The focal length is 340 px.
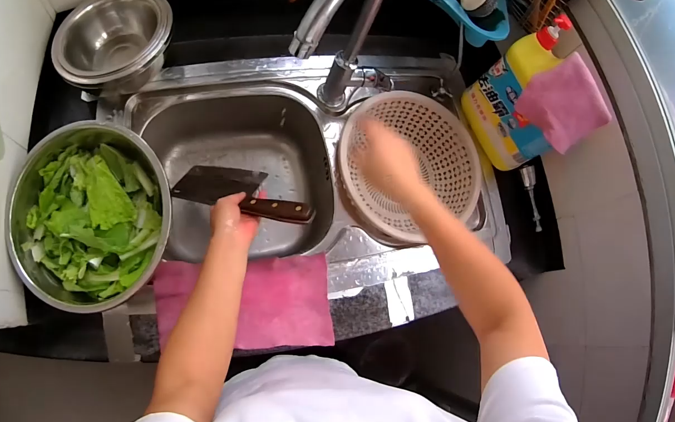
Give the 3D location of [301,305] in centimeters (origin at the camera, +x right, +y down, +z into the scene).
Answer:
(-5.3, 15.3, 53.6)

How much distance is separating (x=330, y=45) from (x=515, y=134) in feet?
1.381

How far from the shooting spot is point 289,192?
0.771m

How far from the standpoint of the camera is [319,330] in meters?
0.536

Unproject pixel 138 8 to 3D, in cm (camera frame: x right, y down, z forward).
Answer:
(-32.5, -34.3, 43.4)

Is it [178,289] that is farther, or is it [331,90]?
[331,90]

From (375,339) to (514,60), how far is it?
91.2 centimetres

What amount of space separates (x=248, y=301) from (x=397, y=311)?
0.845 feet

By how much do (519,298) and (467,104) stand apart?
481 millimetres

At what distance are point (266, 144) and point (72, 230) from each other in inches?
17.63

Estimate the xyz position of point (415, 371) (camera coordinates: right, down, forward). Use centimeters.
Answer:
(30.9, 59.1, 115.6)

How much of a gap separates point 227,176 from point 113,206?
0.687 feet

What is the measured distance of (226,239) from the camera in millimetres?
432

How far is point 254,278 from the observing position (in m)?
0.532

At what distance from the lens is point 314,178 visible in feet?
2.420

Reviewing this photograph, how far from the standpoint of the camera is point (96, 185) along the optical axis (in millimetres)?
415

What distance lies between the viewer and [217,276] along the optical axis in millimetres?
403

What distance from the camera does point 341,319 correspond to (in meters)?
0.558

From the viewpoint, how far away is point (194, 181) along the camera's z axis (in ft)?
1.932
